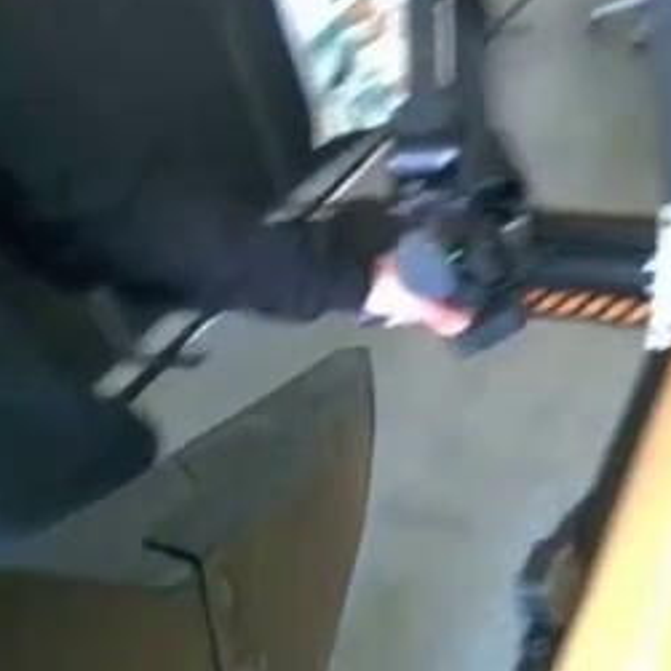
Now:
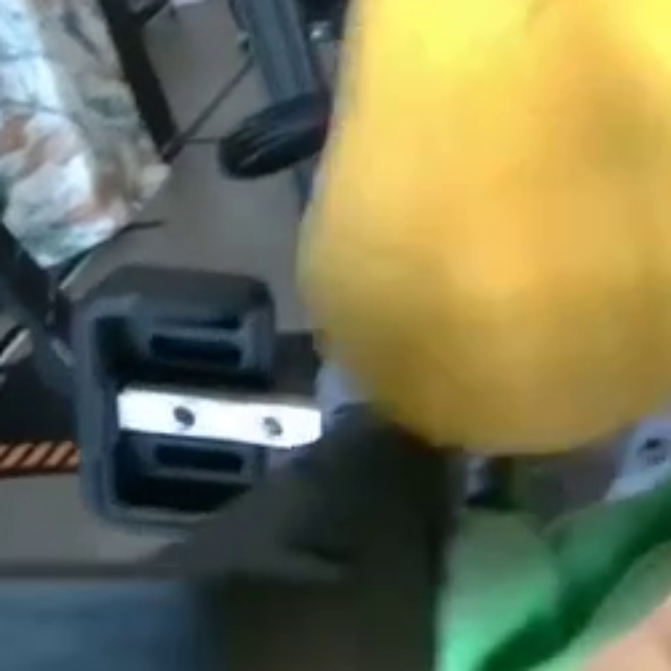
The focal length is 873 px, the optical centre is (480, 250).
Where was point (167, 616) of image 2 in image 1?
on the gripper
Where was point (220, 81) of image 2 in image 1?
out of view
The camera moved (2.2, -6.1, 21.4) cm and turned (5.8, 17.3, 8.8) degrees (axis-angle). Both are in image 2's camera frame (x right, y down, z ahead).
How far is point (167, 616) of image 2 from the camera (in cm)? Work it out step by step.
Same point in image 1: it moves with the camera, so can't triangulate
Depth by eye ≈ 3.3 cm
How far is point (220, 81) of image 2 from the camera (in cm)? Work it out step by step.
Same point in image 1: out of view, so can't triangulate
Depth by eye ≈ 436.7 cm
